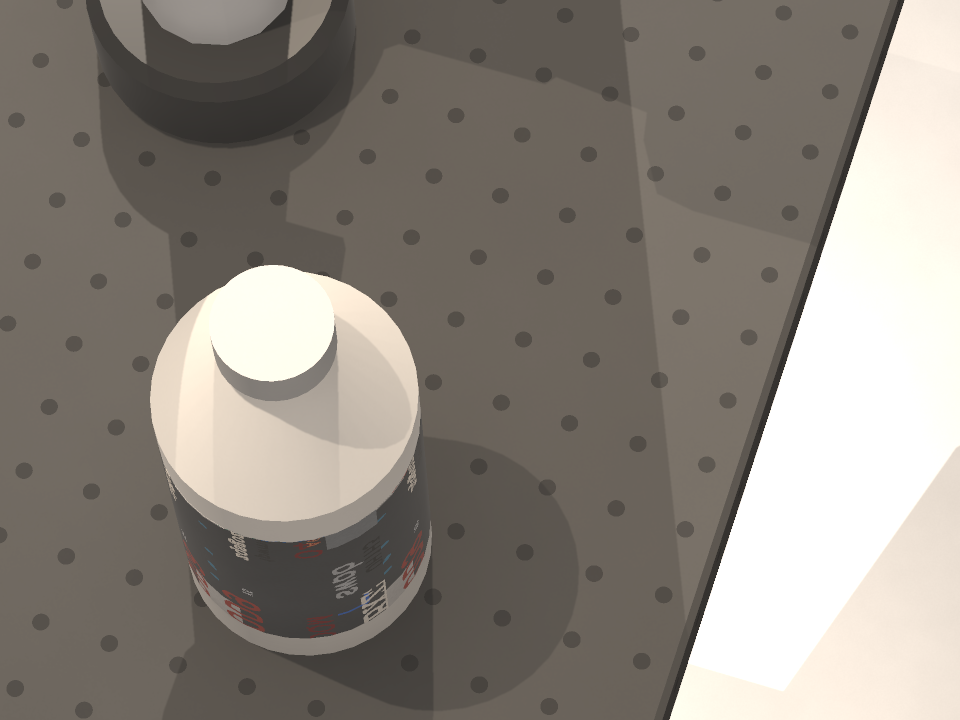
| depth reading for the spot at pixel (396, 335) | 41.2 inches. |
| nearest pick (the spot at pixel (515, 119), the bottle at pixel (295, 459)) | The bottle at pixel (295, 459). |
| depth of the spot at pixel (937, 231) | 77.6 inches. |
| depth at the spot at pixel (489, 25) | 47.2 inches. |
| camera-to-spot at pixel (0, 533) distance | 45.1 inches. |
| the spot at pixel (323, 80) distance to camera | 46.4 inches. |
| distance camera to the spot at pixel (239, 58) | 45.6 inches. |
